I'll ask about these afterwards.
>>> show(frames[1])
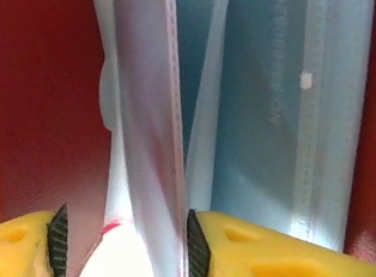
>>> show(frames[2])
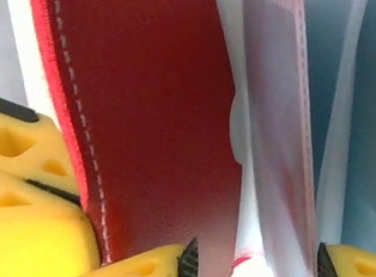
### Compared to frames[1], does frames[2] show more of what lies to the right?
no

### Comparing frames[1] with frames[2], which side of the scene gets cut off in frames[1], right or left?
left

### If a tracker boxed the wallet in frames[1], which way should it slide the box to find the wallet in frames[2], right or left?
right

